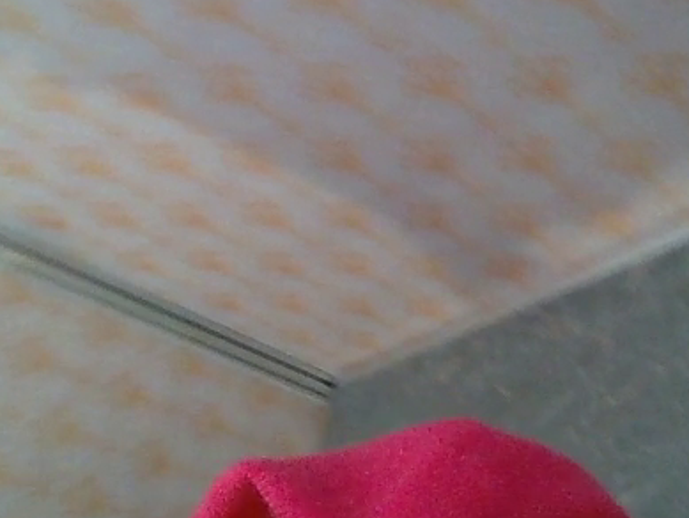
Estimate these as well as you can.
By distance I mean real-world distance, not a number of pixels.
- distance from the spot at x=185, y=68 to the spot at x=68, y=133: 18.0 cm
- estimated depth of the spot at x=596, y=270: 72.3 cm
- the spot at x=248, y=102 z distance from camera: 65.9 cm
